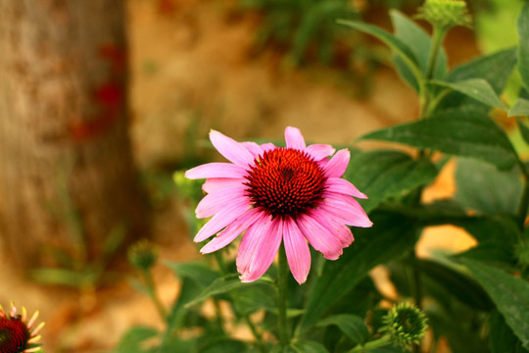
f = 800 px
What is the direct line distance between the orange flower center at (285, 182) and the pink petal at (296, 251) (cm)? Answer in a sentence.
Answer: The orange flower center at (285, 182) and the pink petal at (296, 251) sit about 3.0 cm from each other.
Tell me the width of the pink petal at (296, 251) in the real world. Report lengths in cm. Answer in a sentence.
Answer: The pink petal at (296, 251) is approximately 1.0 cm in width.
Give me the width of the orange flower center at (285, 182), please. Report lengths in cm. Answer in a sentence.
Answer: A gripper closing on the orange flower center at (285, 182) needs an opening of about 3.5 cm.
